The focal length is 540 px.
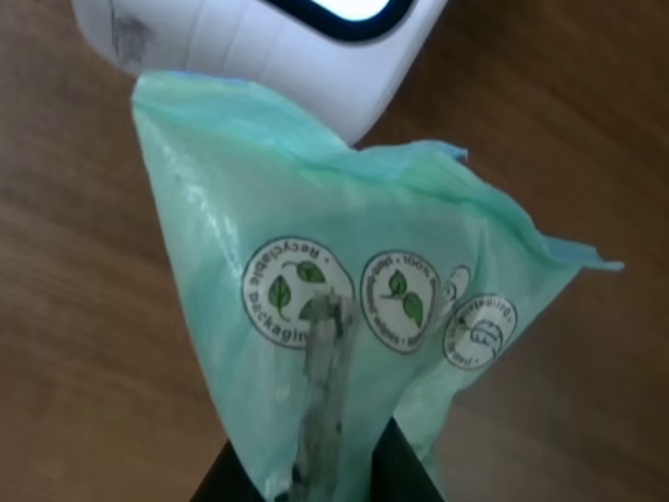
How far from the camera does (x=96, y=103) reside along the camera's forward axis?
184mm

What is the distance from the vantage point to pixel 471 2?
21.7cm

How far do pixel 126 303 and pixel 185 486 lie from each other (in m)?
0.074

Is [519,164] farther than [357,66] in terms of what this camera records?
Yes

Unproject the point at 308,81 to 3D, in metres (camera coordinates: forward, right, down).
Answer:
(0.140, -0.007, -0.045)

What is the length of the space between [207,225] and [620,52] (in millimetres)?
237

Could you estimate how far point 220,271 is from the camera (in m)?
0.070

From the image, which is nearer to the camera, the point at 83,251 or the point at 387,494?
the point at 387,494

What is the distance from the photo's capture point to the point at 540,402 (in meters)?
0.244

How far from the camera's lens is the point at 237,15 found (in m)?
0.133

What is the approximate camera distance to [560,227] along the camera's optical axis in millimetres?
238

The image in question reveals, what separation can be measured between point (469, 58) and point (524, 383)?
0.468 ft

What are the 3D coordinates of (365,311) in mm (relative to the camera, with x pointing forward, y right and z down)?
(74, 4, 8)

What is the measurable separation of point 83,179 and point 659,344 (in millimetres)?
264

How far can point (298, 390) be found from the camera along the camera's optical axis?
68 millimetres

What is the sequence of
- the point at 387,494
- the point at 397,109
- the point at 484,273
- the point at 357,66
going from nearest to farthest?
the point at 387,494
the point at 484,273
the point at 357,66
the point at 397,109

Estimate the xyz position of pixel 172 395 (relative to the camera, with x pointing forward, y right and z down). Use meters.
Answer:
(0.201, -0.061, 0.054)

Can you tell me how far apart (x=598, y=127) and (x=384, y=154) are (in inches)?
7.47

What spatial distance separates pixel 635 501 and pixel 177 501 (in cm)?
21.5

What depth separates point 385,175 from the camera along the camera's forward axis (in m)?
0.084

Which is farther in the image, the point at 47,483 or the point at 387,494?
the point at 47,483

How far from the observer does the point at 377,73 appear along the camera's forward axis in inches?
5.62

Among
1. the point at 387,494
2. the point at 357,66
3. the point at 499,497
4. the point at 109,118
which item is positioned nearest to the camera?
the point at 387,494
